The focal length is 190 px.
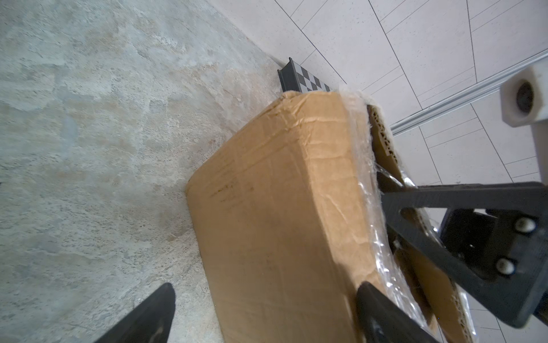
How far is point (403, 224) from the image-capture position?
0.124 meters

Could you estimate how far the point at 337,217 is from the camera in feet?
0.331

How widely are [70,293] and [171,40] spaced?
28.9 cm

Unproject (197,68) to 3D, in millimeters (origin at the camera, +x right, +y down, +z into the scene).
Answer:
(-99, -158, 283)

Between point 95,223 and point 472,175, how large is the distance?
85.9 cm

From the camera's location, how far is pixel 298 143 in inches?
3.91

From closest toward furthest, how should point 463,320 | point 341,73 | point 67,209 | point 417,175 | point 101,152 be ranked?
point 463,320, point 67,209, point 101,152, point 341,73, point 417,175

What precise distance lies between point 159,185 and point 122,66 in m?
0.131

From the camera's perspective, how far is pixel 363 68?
1.705 ft

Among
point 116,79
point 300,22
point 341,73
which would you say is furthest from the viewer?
point 341,73

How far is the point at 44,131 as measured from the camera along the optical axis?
15.3 cm

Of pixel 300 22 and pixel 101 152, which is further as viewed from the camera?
pixel 300 22

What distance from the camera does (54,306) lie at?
0.130m

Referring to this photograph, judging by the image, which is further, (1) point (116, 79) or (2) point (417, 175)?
(2) point (417, 175)

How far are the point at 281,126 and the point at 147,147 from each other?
165mm

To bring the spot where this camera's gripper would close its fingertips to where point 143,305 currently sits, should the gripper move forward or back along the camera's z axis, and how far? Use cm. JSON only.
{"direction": "back", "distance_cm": 1.8}

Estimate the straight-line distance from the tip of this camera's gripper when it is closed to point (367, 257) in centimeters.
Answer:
6.1

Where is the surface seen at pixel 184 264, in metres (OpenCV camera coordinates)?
(-0.080, 0.076, 0.192)

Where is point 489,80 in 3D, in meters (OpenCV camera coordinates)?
(0.649, -0.277, 0.554)

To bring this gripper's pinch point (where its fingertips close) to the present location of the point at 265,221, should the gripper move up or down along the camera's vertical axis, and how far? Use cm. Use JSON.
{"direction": "up", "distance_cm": 2.7}

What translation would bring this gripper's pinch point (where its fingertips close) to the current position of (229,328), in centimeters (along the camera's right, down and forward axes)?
(-3.2, 7.6, 8.4)

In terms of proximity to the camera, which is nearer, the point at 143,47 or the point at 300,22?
the point at 143,47

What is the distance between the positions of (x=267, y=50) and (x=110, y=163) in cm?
42.7

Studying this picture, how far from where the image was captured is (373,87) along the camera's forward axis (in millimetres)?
574

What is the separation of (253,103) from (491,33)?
590 mm

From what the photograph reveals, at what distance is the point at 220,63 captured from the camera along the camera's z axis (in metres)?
0.321

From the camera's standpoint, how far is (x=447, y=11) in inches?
16.05
